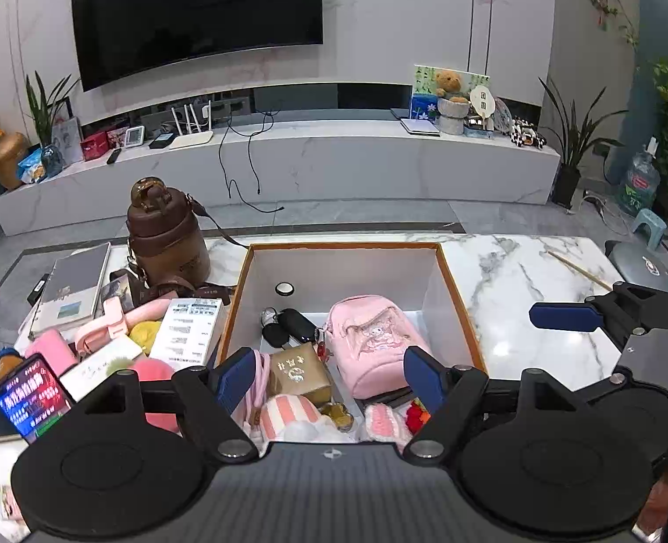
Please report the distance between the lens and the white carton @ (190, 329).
14.3 inches.
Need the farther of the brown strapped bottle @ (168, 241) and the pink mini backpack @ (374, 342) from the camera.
The brown strapped bottle.
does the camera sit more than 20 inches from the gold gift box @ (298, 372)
No.
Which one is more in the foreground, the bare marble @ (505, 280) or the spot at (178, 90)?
The bare marble @ (505, 280).
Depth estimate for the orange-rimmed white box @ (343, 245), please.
14.0 inches.
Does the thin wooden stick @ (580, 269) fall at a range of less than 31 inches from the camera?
Yes.
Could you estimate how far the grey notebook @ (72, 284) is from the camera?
17.6 inches.
